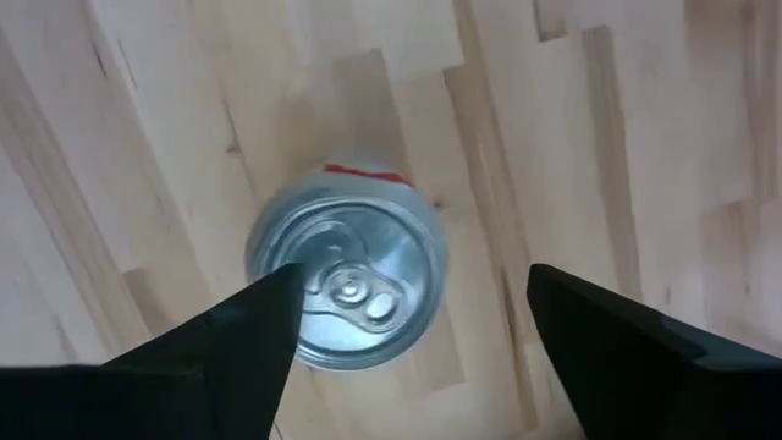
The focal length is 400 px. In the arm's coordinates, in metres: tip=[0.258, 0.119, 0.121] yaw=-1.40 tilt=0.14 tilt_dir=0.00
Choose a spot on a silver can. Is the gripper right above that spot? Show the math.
Silver can: at (348, 284)
Where the gripper would land: (424, 275)
Gap right in the picture ≈ -0.021 m
Gap up in the picture ≈ 0.000 m
Picture right, in the arm's axes = (cos(yaw), sin(yaw)) = (cos(-1.40), sin(-1.40)) = (0.170, -0.985)
Picture up, in the arm's axes = (-sin(yaw), cos(yaw)) = (0.985, 0.170)
Move = gap right × picture right + gap up × picture up = -0.021 × (0.170, -0.985) + 0.000 × (0.985, 0.170) = (-0.004, 0.021) m
Goal = tip + move = (0.258, 0.119) + (-0.004, 0.021) = (0.254, 0.140) m
Length of the move = √((-0.004)² + 0.021²) = 0.021 m
Lined up (within 0.02 m)? 0.021 ≥ 0.02, so no
